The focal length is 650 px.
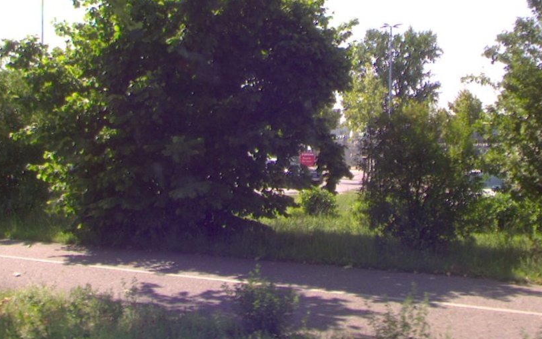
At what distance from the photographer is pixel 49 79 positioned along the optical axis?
478 inches

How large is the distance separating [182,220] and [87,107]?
262 cm

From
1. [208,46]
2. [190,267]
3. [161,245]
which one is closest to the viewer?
[190,267]

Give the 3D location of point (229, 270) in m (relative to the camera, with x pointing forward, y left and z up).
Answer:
(9.17, 0.58, -1.36)

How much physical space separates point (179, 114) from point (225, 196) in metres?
2.06

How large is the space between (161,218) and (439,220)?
477 centimetres

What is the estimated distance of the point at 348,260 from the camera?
9.59 meters

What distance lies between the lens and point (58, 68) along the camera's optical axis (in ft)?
40.4

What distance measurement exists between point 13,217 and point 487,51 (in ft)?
35.6

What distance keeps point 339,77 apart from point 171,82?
3424 millimetres

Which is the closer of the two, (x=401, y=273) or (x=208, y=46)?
(x=401, y=273)

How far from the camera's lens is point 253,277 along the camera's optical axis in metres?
8.63

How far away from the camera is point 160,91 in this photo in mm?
10910

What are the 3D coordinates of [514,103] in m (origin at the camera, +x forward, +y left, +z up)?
(9.38, -3.45, 0.91)

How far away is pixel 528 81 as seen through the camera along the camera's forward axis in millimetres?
8862

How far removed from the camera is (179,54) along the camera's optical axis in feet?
33.9

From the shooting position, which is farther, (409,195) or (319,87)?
(319,87)

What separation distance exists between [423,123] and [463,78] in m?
0.93

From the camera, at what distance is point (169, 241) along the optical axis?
1124 centimetres

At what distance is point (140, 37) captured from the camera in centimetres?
1112

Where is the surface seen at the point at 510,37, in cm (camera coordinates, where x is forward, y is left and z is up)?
(944, -342, 181)

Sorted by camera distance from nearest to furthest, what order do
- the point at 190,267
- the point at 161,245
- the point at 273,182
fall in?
the point at 190,267 → the point at 161,245 → the point at 273,182
